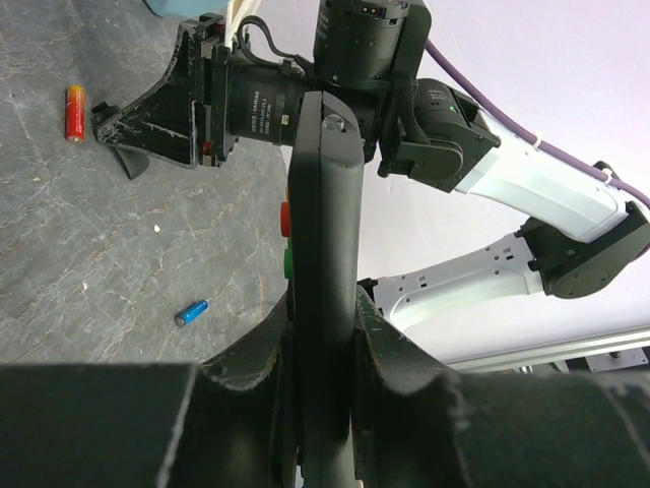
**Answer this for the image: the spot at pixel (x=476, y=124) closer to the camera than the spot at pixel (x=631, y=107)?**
yes

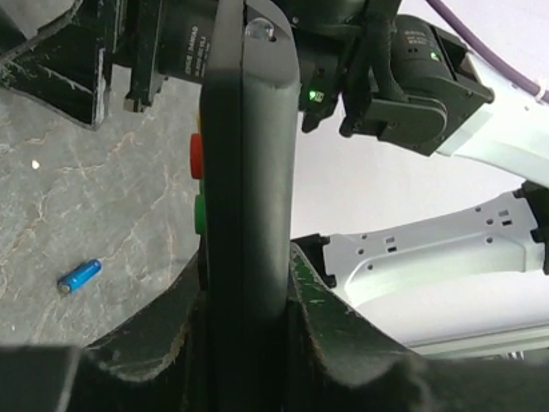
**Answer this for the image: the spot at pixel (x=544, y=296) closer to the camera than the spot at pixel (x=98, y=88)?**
no

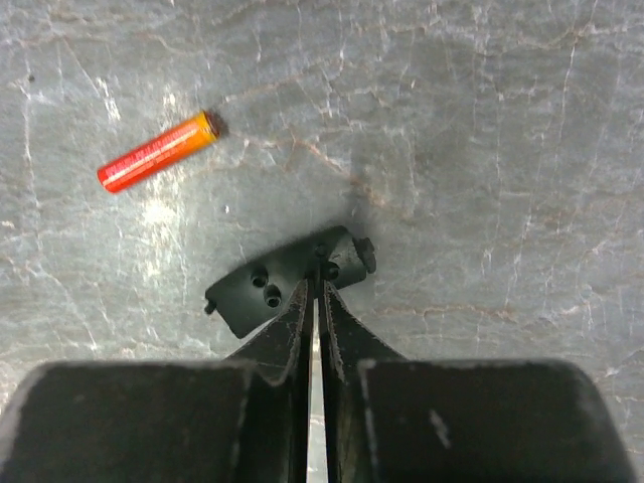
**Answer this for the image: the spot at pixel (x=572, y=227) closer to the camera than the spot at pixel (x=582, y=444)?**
no

